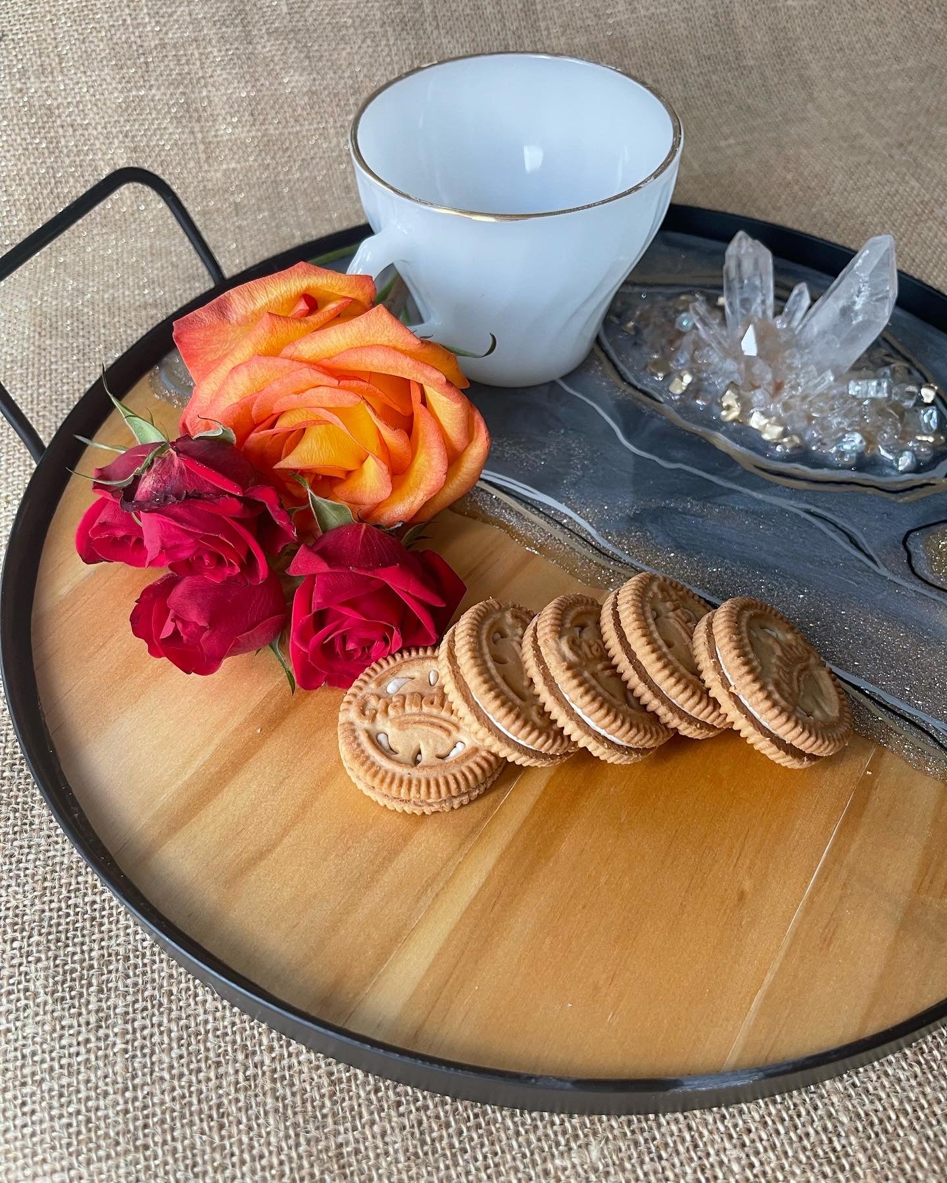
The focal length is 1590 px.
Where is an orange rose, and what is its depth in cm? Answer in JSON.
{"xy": [333, 394], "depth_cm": 37.7}
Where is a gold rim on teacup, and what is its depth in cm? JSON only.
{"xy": [523, 215], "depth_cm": 40.6}
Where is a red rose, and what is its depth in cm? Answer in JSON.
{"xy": [192, 511], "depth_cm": 36.9}
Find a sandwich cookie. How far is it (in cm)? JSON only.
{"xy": [771, 683], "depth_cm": 37.6}
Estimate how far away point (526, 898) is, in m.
0.365
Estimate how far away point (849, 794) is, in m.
0.381
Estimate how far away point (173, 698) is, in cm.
40.4
